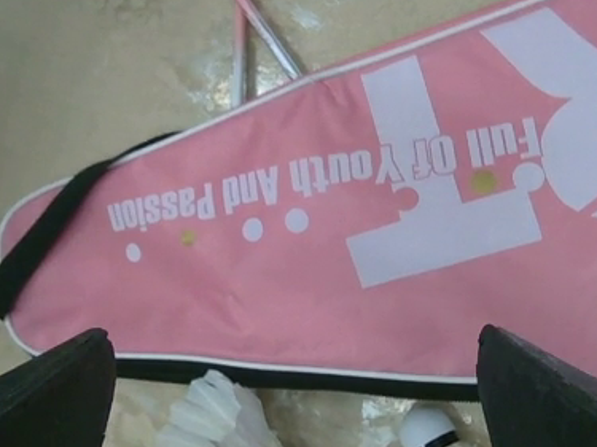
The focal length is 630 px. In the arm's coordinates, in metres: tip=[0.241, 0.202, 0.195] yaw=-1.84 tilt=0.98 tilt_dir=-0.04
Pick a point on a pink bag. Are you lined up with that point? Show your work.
Pink bag: pixel (446, 193)
Spot straight below the gripper: (399, 325)
Offset right in the image ~ 0.022 m
Offset up in the image ~ 0.058 m
Image right, in the arm's axes = (cos(yaw), sin(yaw)) = (cos(-1.84), sin(-1.84)) = (-0.266, -0.964)
Image up, in the arm's axes = (-sin(yaw), cos(yaw)) = (0.964, -0.266)
Move = offset right * image right + offset up * image up = 0.022 * (-0.266, -0.964) + 0.058 * (0.964, -0.266) = (0.050, -0.037) m
New position = tip + move = (0.241, 0.202) + (0.050, -0.037) = (0.291, 0.165) m
Distance to move = sqrt(0.050**2 + (-0.037)**2) = 0.062 m
Lined up (within 0.02 m)? 0.062 >= 0.02, so no
